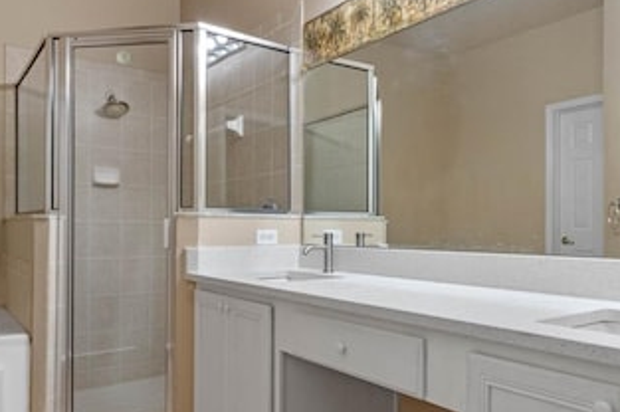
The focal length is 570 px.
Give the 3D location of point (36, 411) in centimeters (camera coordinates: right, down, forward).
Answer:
(-119, 91, 253)

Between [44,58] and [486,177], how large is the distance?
7.12ft

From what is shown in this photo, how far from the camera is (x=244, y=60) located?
8.95 feet

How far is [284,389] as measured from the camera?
1.78 m

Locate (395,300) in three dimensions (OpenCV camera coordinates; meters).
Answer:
(0.23, 0.25, 1.48)

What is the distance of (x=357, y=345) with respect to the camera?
146 cm

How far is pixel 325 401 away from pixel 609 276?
38.3 inches

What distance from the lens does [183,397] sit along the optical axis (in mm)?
2379

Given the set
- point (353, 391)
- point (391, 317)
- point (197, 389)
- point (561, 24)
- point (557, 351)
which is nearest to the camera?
point (557, 351)

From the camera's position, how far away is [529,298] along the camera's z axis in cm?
150

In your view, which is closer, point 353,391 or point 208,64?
point 353,391

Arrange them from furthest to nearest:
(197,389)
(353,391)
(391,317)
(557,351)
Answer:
(197,389) → (353,391) → (391,317) → (557,351)

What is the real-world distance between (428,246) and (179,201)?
1.10m

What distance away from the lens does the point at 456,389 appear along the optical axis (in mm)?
1169

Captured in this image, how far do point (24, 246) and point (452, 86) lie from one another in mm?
2142

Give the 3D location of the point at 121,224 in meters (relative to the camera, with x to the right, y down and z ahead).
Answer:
(-0.89, 0.10, 2.78)

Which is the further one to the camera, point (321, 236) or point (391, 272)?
point (321, 236)

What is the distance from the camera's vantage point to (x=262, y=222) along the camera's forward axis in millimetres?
2579

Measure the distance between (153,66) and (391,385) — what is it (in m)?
1.90

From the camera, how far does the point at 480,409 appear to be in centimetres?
108

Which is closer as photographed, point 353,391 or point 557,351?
point 557,351

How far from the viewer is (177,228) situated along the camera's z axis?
2457 millimetres

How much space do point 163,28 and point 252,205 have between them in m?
0.86
